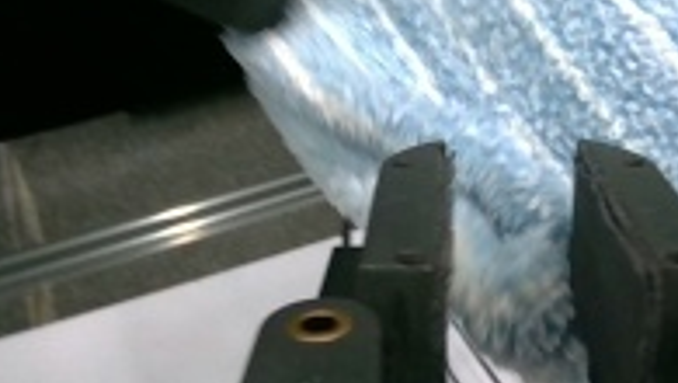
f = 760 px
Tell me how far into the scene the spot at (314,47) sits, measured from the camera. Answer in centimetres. 18.0 cm
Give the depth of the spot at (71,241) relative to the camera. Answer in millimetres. 1356 mm
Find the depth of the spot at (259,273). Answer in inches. 17.7 in
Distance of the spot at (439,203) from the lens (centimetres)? 9.1 cm
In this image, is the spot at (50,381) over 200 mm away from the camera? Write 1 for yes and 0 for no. 1
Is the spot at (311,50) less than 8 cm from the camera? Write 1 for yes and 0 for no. 0
